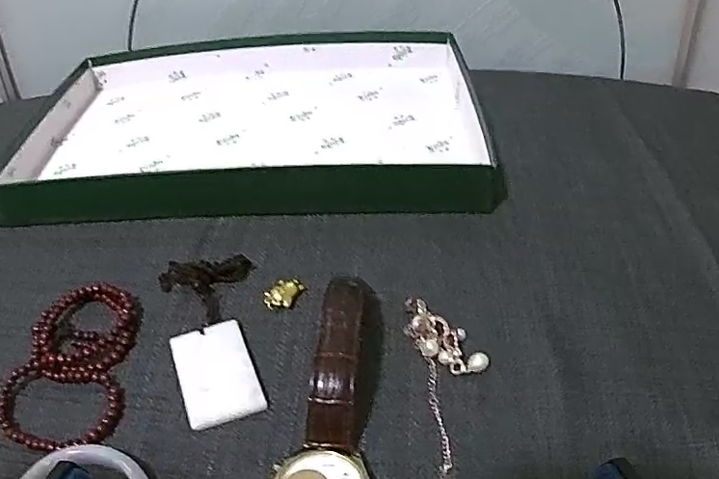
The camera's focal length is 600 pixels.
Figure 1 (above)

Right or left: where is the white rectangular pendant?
left
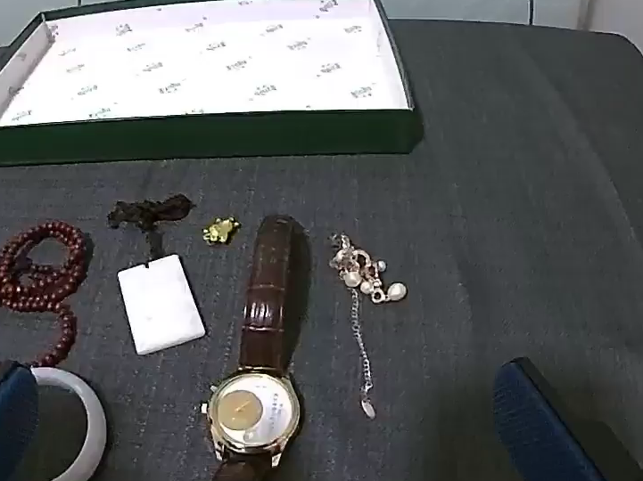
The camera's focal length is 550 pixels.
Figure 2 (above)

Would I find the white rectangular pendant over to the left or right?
left
